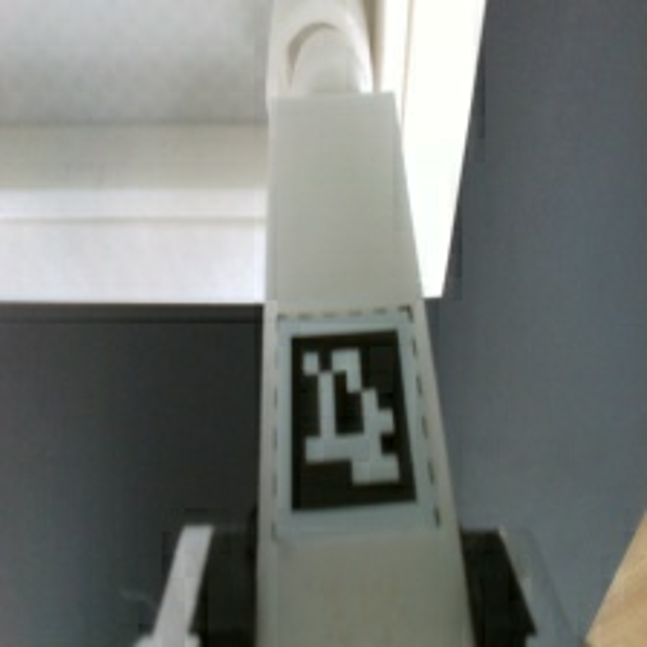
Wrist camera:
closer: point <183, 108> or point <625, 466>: point <183, 108>
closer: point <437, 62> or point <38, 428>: point <437, 62>
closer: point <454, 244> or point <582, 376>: point <454, 244>
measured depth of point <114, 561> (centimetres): 28.3
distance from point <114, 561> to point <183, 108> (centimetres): 18.9
